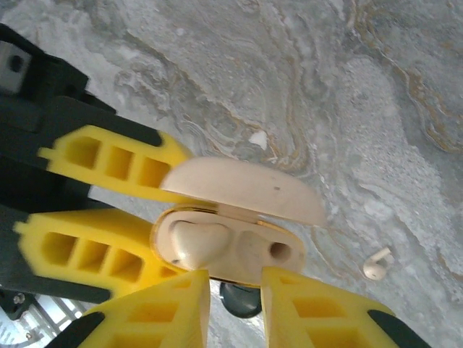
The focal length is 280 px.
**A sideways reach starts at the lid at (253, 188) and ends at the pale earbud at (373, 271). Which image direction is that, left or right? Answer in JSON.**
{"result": "right"}

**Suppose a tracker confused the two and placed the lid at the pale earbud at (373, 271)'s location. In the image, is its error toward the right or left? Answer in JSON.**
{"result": "right"}

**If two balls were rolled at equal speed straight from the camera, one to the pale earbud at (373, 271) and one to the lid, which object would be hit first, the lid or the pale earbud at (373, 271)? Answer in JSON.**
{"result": "the lid"}

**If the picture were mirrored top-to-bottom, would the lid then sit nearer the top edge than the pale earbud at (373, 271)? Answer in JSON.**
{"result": "no"}

